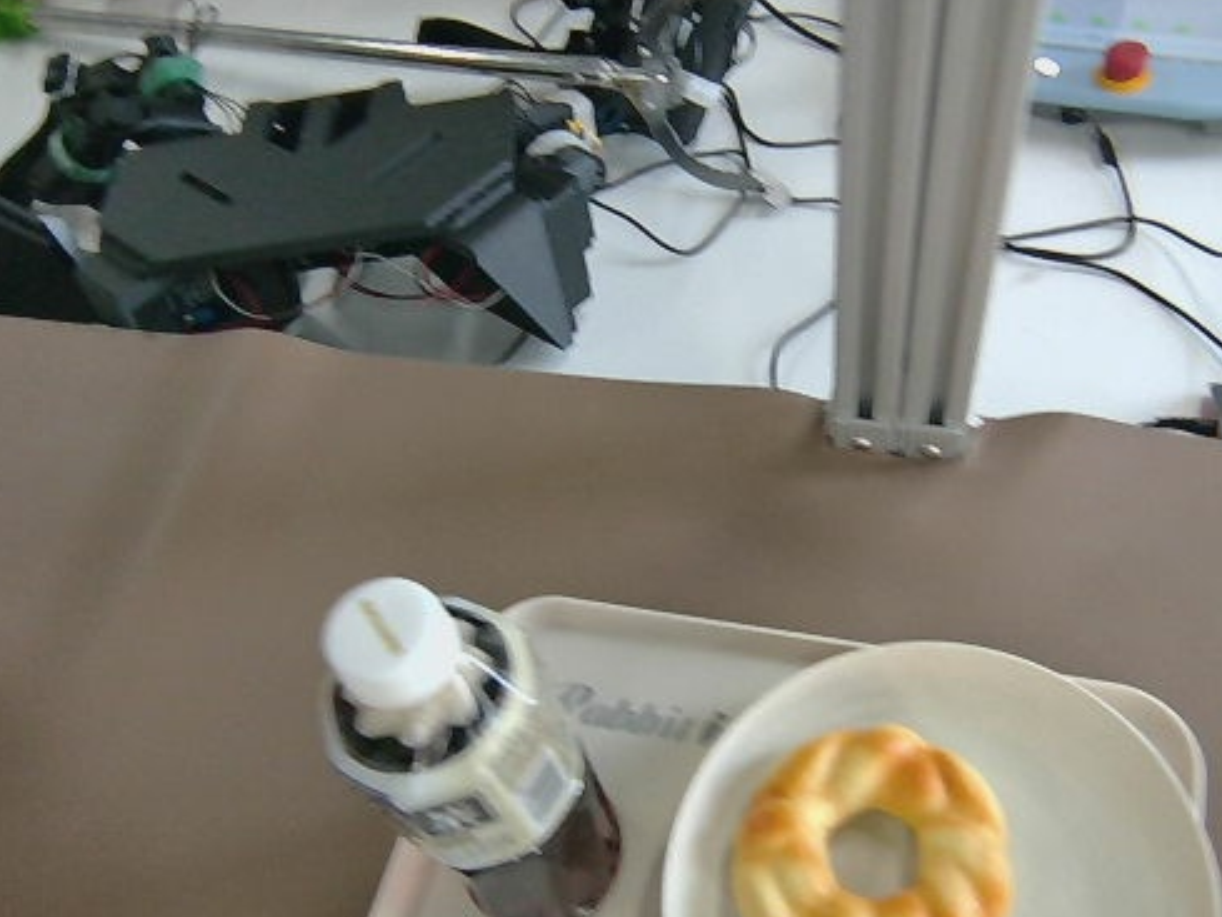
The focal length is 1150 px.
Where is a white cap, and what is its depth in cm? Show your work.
Location: (388, 638)
Edge pixels: (353, 588), (427, 698)
Size in the image = √((427 − 353)² + (698 − 588)²) = 133 px
Actual size ≈ 3.8 cm
Depth = focal length × actual size / size in the image = 1150 × 3.8 / 133 = 32.9 cm
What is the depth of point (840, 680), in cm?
47.7
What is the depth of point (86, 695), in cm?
54.3
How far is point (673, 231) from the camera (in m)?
0.82
